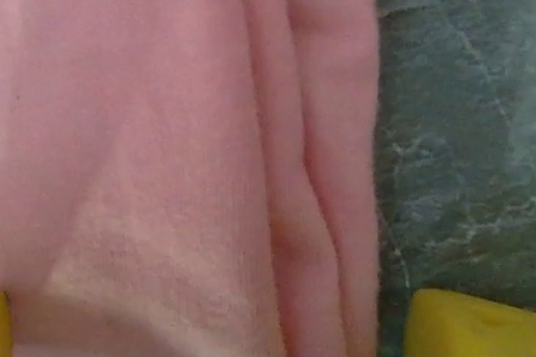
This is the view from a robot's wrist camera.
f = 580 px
1. in gripper frame, up/down to the pink cloth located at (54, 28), in cm? Return JSON. Positive means down.
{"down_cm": -4.6}
2. Horizontal alignment with the pink cloth requires moving which way, left or right? Return JSON.
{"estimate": "left"}
3. what's the forward distance to the pink cloth from the fingertips along the tool axis
I need it in cm. Return JSON.
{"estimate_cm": 0.8}
